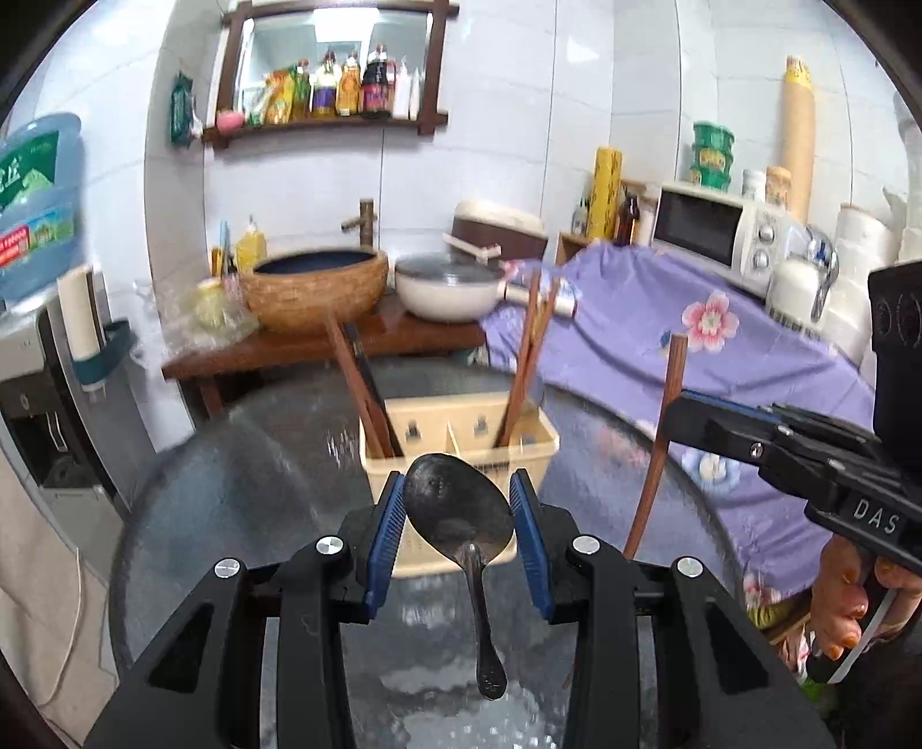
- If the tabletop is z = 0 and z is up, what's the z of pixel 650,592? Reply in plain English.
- Its height is 9.9 inches.
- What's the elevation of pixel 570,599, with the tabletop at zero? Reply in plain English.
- It's 9.8 inches up.
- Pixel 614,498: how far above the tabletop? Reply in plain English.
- Its height is 0.0 inches.
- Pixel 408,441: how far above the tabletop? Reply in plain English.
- It's 4.8 inches up.
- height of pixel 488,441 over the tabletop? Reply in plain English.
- Its height is 4.5 inches.
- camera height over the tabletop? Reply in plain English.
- The camera is at 12.5 inches.
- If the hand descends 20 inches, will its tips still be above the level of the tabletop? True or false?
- False.
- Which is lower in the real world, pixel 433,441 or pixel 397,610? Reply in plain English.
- It's pixel 397,610.
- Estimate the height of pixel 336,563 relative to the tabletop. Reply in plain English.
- Its height is 9.6 inches.
